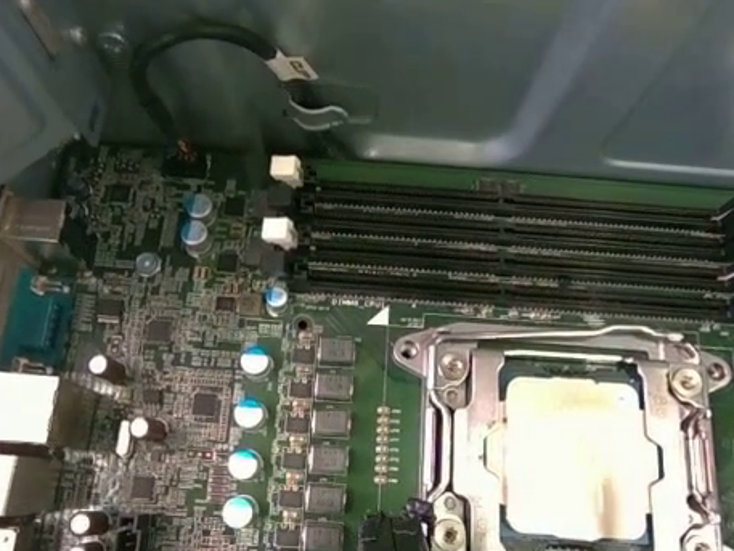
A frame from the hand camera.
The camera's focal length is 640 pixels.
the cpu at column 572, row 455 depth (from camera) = 17.8 cm
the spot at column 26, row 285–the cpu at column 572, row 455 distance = 16.4 cm
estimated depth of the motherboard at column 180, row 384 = 18.6 cm
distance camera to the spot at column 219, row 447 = 18.1 cm
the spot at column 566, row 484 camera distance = 17.5 cm
